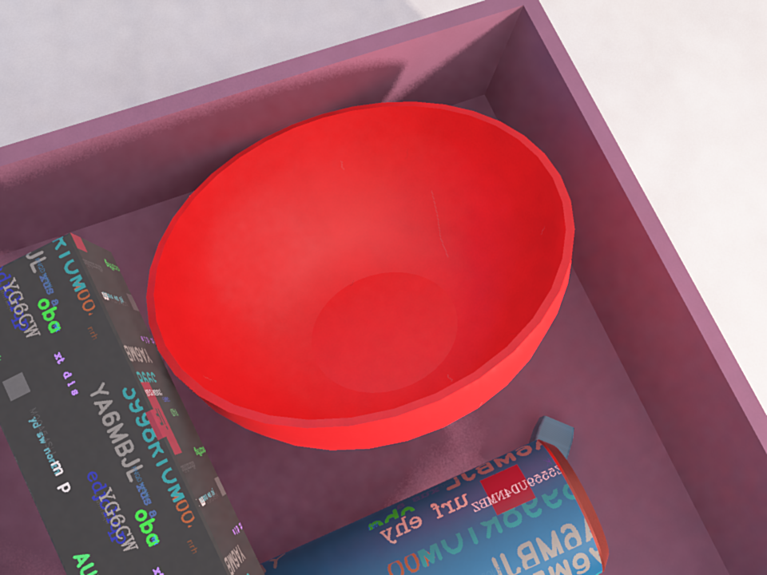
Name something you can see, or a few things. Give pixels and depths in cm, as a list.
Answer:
- bowl (363,274): 35.3 cm

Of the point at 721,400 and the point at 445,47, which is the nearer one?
the point at 721,400

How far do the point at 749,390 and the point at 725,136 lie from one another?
176 millimetres

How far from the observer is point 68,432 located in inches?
9.11

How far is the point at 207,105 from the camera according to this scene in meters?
0.299

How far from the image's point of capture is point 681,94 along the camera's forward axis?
1.352ft

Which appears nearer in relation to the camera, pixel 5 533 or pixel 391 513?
pixel 391 513

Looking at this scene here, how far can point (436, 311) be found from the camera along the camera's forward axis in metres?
0.331

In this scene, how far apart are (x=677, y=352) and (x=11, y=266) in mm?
251

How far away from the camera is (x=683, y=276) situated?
29.7 cm

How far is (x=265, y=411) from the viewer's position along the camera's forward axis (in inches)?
11.47

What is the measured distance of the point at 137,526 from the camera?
0.228 m

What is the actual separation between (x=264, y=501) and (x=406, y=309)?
10.2 cm

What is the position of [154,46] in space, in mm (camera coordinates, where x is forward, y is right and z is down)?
(387, -117, -123)

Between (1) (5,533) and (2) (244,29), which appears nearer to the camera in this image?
(1) (5,533)

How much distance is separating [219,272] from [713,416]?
214 mm

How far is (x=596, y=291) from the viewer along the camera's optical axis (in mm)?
358

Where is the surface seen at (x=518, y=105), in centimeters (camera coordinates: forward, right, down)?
(36.4, 6.5, -8.7)
